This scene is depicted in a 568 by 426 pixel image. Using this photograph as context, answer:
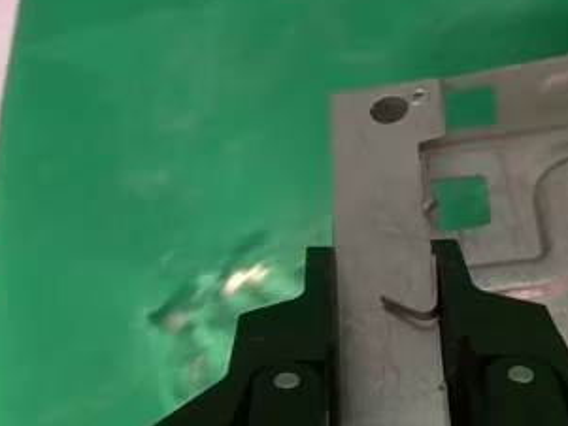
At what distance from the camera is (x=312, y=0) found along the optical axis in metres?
0.272

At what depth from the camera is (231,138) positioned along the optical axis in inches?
10.52

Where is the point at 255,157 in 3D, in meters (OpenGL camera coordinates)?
(-0.009, 0.017, -0.261)

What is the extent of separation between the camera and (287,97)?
0.263m

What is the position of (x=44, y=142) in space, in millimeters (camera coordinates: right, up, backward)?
(-86, 25, -303)

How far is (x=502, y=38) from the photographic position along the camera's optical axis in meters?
0.238

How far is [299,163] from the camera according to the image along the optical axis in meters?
0.253

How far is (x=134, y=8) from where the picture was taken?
307 mm

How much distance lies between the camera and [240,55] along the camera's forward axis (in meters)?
0.278

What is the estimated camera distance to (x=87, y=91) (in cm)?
30.2

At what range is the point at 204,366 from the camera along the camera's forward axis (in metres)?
0.246
